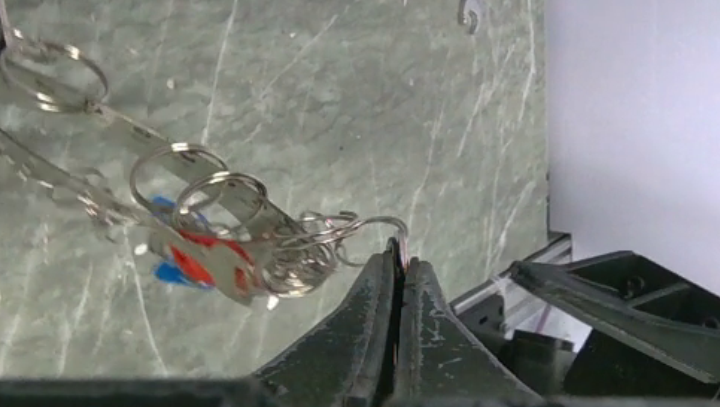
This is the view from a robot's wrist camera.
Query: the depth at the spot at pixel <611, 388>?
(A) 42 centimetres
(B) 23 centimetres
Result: (B) 23 centimetres
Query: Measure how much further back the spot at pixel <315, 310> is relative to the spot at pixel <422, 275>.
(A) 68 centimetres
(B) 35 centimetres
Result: (B) 35 centimetres
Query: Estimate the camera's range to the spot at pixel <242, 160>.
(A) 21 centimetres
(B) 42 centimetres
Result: (B) 42 centimetres
